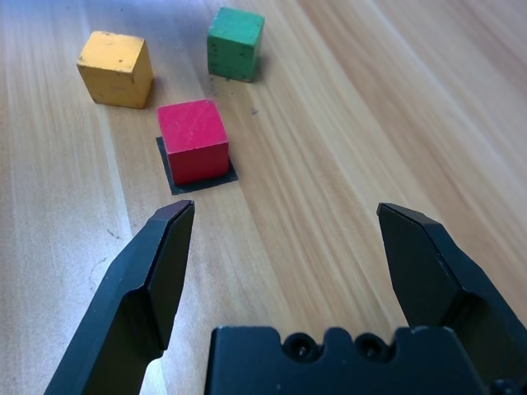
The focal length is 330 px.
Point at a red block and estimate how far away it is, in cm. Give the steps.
Location: (195, 140)
Edges: (186, 102), (204, 178)
Size in the image = √((204 − 186)² + (178 − 102)²) = 78 px
Actual size ≈ 5.4 cm
Depth = focal length × actual size / size in the image = 330 × 5.4 / 78 = 22.8 cm
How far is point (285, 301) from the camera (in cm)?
20.4
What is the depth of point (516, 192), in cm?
26.5
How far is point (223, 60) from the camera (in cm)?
27.6
